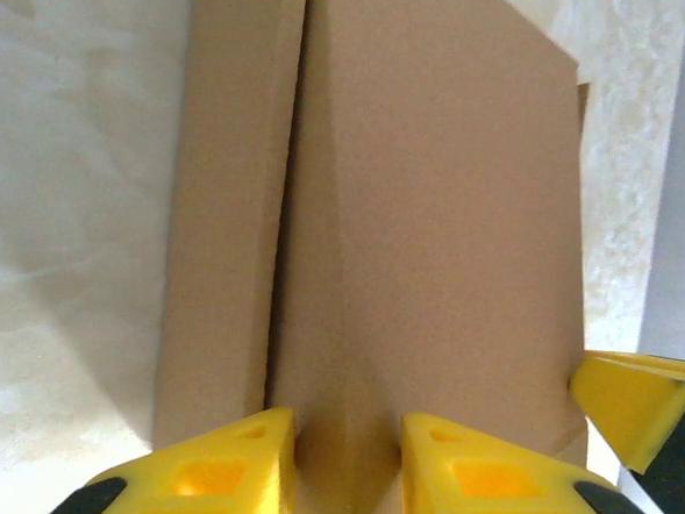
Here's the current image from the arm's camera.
### what depth is the box near [433, 216] at
Approximately 0.125 m.

### Is the point at [648, 391] less than 0.08 m away from where the picture was taken? Answer yes or no.
no

### Compute the norm of the vector from the point at [606, 172] to the box near [433, 216].
Approximately 0.298 m.

